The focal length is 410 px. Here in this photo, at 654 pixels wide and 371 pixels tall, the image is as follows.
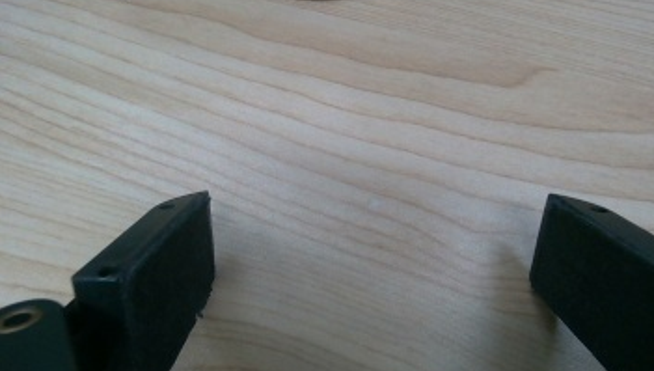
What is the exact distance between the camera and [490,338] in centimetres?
9.5

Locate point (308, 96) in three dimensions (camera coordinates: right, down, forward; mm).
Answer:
(-6, -29, 132)

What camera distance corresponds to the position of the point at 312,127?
0.414ft

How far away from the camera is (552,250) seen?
83 millimetres

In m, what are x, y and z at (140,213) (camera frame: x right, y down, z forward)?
(-0.052, 0.008, 0.113)

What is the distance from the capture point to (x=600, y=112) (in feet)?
0.42

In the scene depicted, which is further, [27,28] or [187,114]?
[27,28]

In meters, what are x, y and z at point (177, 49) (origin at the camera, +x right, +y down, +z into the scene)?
(-0.052, -0.048, 0.144)

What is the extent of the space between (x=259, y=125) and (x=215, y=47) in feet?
0.13

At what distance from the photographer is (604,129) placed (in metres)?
0.12

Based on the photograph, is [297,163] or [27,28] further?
[27,28]

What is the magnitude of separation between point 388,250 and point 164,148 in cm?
7.3

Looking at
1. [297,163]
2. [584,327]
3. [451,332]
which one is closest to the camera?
[584,327]

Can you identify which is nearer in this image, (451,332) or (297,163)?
(451,332)

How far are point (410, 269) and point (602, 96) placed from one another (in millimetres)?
89

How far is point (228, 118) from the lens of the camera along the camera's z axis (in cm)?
12.9

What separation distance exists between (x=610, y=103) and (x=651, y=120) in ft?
0.04

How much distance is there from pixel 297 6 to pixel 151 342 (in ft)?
0.42

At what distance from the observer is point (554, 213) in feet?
0.27

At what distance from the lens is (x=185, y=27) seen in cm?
14.9

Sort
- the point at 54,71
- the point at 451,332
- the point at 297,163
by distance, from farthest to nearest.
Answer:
the point at 54,71 → the point at 297,163 → the point at 451,332

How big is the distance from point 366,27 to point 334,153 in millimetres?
55

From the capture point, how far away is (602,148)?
0.395ft
